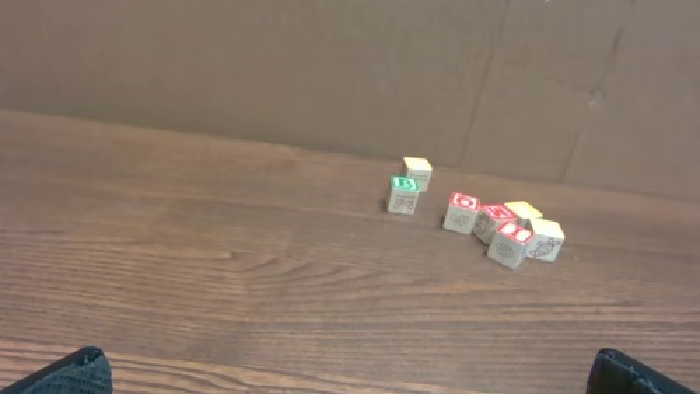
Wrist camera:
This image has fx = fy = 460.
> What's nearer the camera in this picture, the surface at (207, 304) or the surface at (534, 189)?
surface at (207, 304)
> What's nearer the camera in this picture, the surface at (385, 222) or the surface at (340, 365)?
surface at (340, 365)
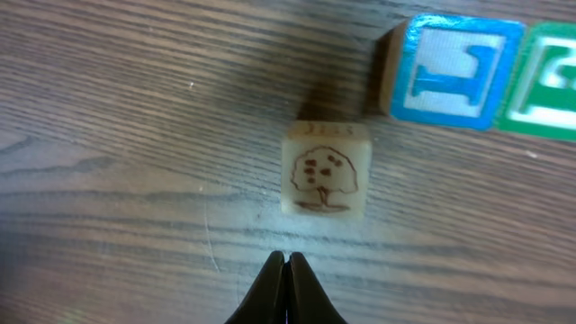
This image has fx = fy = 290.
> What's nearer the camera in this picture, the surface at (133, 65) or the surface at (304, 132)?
surface at (304, 132)
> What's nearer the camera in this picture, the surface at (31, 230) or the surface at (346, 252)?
surface at (346, 252)
